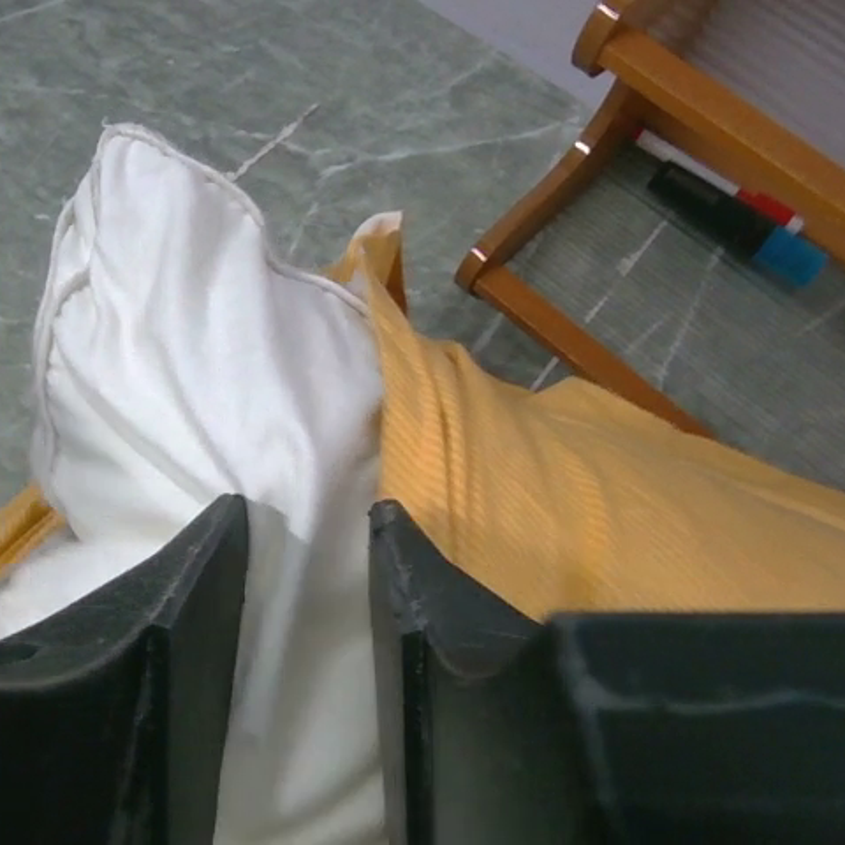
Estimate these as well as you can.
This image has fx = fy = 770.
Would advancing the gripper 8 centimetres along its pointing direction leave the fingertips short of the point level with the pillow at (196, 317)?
no

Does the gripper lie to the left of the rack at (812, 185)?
yes

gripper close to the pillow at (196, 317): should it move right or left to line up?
left

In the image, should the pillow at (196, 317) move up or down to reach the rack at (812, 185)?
up

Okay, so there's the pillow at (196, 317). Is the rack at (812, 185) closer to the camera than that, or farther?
farther

